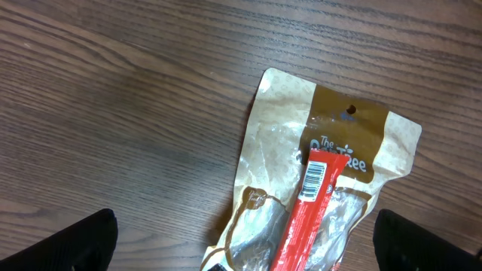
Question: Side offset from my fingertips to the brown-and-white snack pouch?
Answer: Something like 5.2 centimetres right.

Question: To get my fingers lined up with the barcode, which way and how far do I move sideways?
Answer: 5.9 centimetres right to line up with the barcode.

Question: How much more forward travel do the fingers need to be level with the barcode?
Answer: About 9.0 centimetres.

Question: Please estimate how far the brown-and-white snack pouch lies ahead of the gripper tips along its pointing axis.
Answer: It's 11.5 centimetres.

